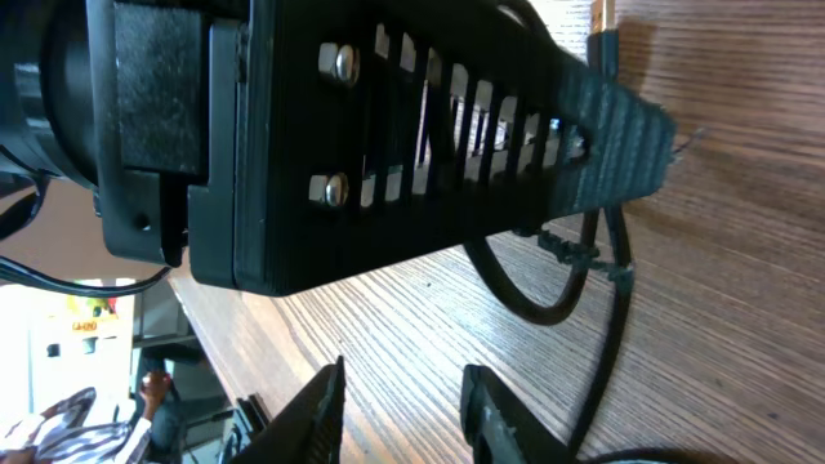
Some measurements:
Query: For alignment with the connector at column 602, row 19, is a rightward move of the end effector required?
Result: Yes.
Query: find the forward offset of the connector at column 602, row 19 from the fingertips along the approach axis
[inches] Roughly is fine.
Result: 5
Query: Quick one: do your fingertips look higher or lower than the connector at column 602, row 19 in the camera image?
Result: Lower.
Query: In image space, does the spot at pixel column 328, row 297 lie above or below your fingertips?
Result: Above.
